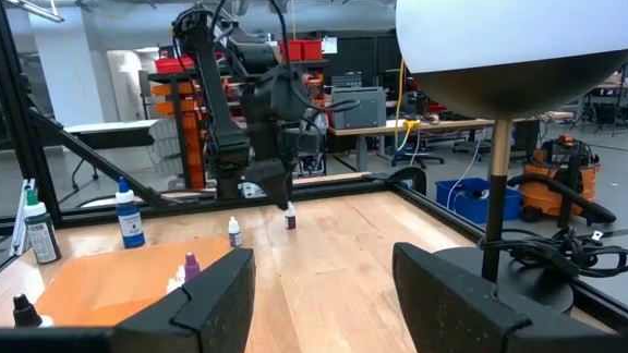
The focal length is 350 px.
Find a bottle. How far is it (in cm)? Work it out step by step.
Position in the image: (36, 217)
Edge pixels: (28, 189), (49, 262)
Apparent size = sqrt((49 - 28)**2 + (262 - 189)**2) = 76 px
Actual size ~ 12.3 cm
Depth = focal length * actual size / apparent size = 350 * 12.3 / 76 = 56.6 cm
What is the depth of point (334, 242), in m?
0.568
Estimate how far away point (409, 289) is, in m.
0.094
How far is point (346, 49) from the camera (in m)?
3.964
